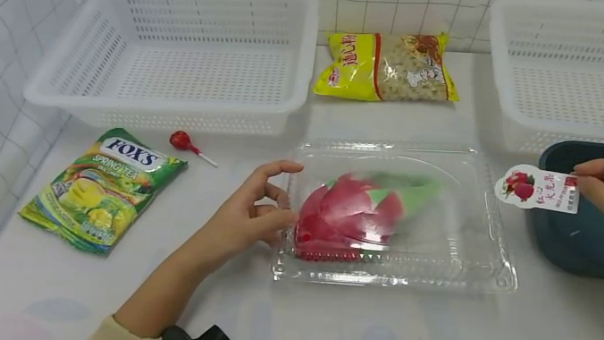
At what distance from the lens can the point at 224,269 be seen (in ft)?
1.60

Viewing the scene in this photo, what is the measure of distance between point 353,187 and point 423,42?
1.049 feet

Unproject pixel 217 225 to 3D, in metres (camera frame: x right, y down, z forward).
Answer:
(-0.080, 0.058, 0.410)

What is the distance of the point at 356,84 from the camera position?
59.5 cm

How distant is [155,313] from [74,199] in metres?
0.21

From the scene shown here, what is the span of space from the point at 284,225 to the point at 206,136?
237 millimetres

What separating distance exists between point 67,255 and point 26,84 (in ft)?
0.76

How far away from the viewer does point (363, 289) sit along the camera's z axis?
46.4 centimetres

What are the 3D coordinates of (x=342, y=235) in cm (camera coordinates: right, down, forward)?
(3.9, 6.9, 42.2)

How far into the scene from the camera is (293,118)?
0.59m

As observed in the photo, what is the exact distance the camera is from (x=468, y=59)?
0.66 metres

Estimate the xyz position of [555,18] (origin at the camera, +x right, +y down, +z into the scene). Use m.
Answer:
(0.364, -0.241, 0.592)

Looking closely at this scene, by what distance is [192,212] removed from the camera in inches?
20.91

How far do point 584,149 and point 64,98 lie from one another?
652 millimetres

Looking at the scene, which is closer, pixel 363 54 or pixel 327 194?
pixel 327 194

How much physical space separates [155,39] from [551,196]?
613 millimetres

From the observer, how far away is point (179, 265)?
0.39 metres

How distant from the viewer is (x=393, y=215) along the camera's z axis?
44.2cm

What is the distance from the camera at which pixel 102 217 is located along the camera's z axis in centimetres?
49.9
